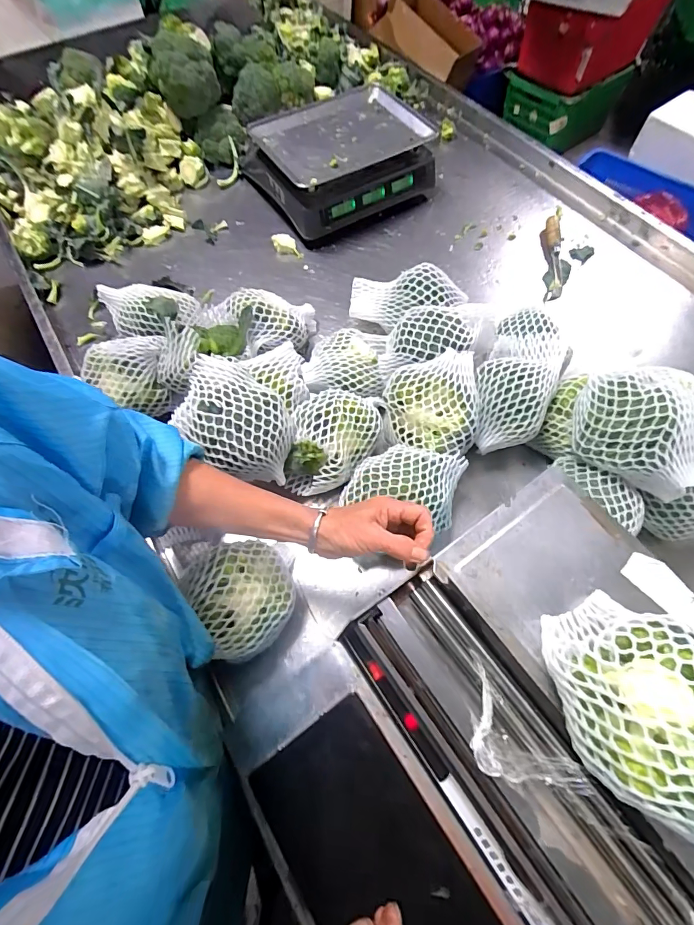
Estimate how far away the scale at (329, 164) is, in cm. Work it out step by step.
Edge pixels: (261, 193), (431, 123)
True size ≈ 40.2 cm
Size in the image = √((431 − 261)² + (193 − 123)²) = 184 px
Focal length ≈ 410 px
Depth = focal length × true size / size in the image = 410 × 40.2 / 184 = 89.6 cm
